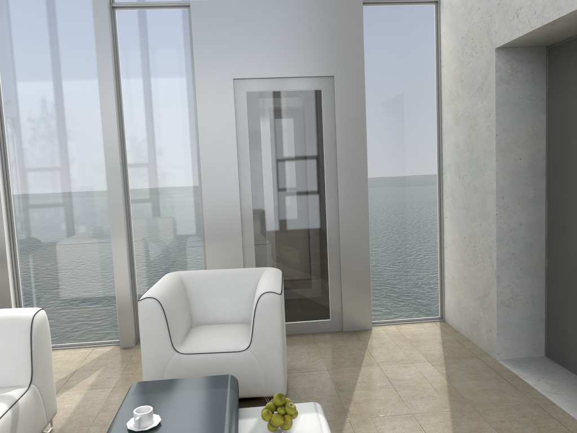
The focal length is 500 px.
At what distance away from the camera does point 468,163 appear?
373 centimetres

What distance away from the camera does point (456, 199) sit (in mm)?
3970

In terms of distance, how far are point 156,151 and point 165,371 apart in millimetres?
1876

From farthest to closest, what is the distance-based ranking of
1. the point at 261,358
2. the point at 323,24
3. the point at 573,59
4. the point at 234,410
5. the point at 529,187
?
the point at 323,24, the point at 529,187, the point at 573,59, the point at 261,358, the point at 234,410

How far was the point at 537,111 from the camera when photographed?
332 centimetres

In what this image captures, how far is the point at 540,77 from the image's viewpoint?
10.8 ft

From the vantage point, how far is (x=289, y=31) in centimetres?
392

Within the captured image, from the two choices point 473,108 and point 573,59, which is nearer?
point 573,59

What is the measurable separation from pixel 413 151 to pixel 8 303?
11.4 feet

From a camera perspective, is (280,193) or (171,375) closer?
(171,375)

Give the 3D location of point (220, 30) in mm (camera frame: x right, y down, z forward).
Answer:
(-526, -1444, 3874)

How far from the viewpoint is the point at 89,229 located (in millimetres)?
4036

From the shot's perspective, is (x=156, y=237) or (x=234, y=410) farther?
(x=156, y=237)

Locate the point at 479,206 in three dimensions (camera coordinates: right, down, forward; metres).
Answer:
(1.37, -0.08, 3.60)

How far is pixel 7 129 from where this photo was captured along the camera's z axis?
3907mm

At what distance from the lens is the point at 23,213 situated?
398cm

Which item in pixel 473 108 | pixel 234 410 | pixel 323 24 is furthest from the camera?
pixel 323 24

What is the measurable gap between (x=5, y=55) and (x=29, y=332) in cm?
242

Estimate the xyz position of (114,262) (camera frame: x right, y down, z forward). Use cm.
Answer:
(-138, 36, 396)

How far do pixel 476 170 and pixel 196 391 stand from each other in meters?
2.49

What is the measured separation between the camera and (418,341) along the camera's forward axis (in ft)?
12.8

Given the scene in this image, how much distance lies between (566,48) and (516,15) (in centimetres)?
40

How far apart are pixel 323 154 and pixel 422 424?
2.19m
